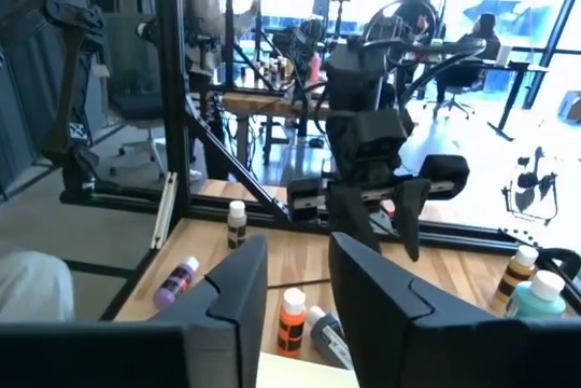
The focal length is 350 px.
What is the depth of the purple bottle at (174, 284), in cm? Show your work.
True span: about 10.1 cm
Edge pixels: (156, 307), (196, 259)
Span in the image = sqrt((196 - 156)^2 + (307 - 259)^2) = 62 px
Depth = focal length * true span / span in the image = 350 * 10.1 / 62 = 57.0 cm
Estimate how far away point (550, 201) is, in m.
2.38
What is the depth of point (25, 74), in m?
2.47
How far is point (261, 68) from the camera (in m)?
1.78
